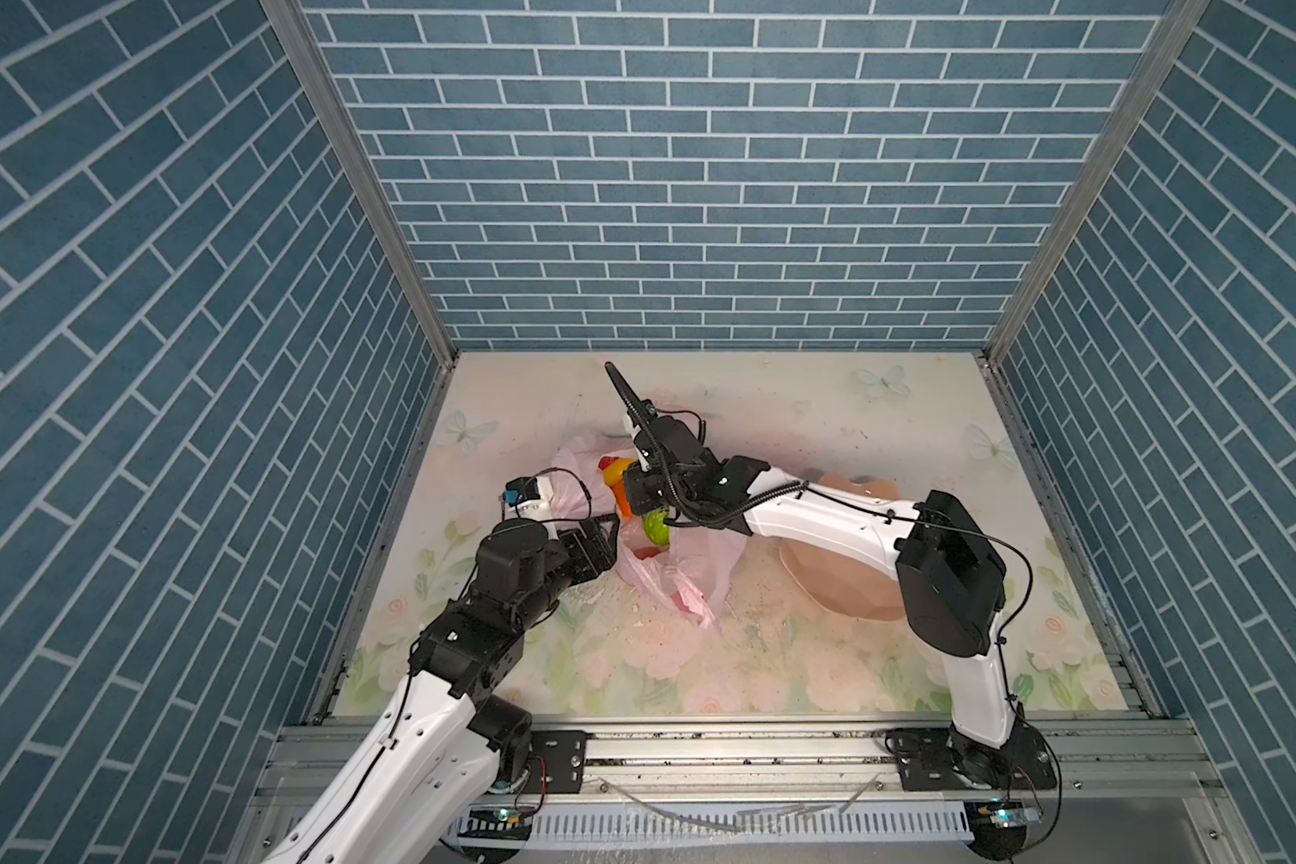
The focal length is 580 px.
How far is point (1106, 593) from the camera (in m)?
0.949
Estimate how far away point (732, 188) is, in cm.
97.9
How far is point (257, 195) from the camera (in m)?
0.732
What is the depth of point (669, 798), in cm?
72.8
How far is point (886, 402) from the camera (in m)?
1.170
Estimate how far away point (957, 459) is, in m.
1.072
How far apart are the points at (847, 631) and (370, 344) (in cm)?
91.2
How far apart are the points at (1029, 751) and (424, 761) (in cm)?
73.9
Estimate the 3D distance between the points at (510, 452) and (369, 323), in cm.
32.5
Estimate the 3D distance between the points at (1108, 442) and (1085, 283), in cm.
27.9
